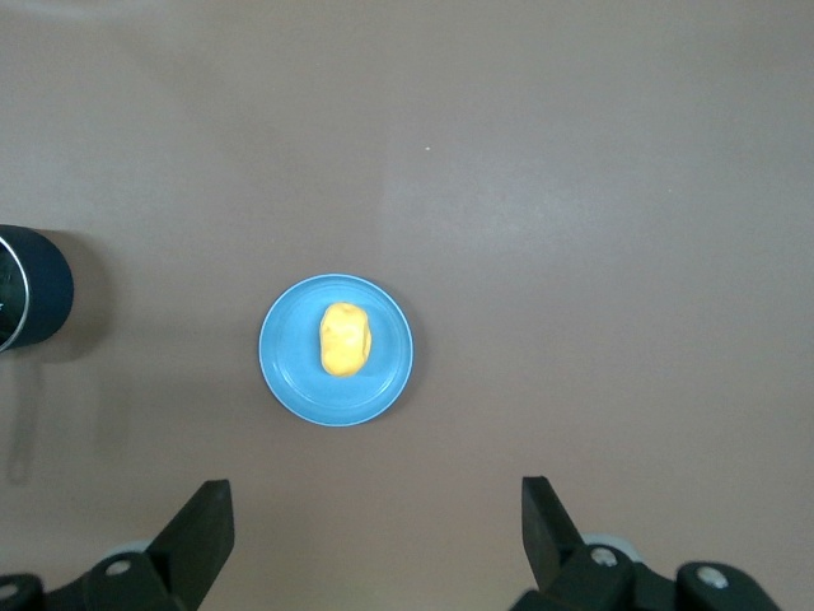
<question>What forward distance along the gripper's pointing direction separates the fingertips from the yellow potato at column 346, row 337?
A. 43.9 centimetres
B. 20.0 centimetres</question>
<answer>A</answer>
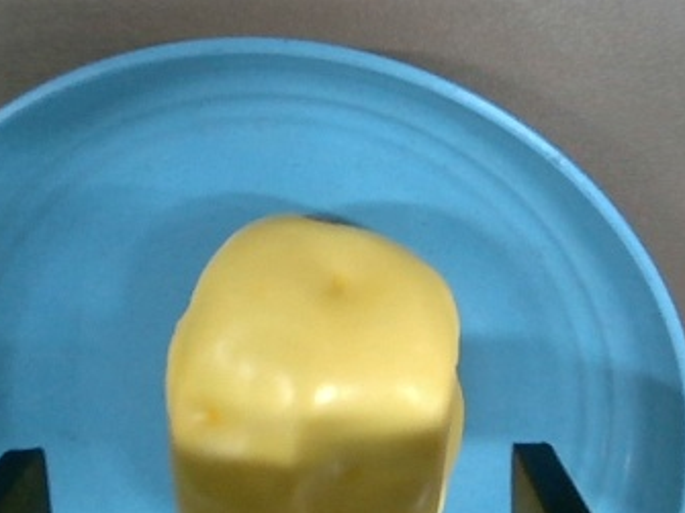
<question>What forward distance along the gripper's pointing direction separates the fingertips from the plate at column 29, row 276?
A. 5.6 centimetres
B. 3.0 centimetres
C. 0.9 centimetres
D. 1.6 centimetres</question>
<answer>B</answer>
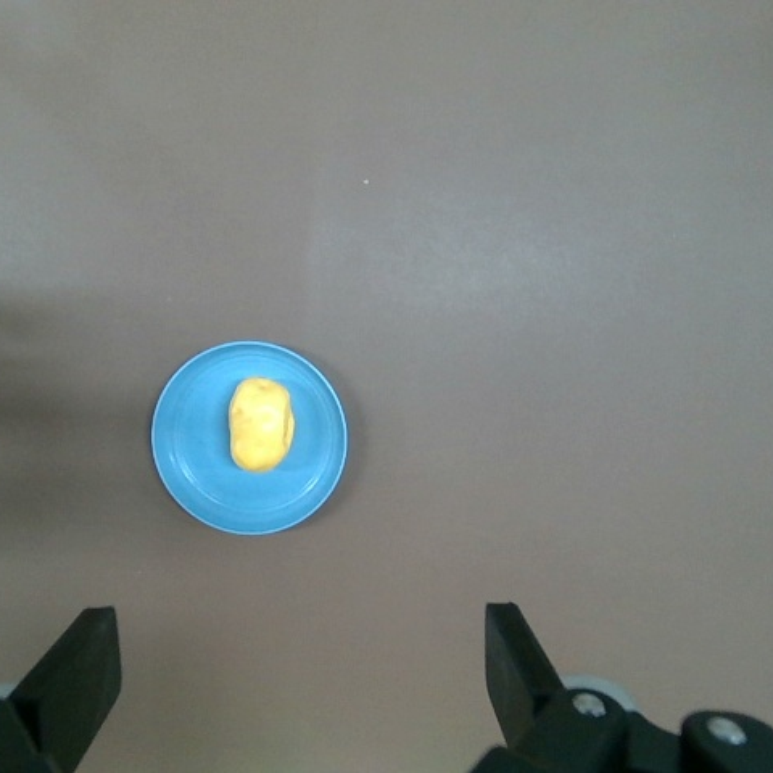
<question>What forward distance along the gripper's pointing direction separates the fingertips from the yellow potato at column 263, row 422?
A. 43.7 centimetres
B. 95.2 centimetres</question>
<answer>A</answer>
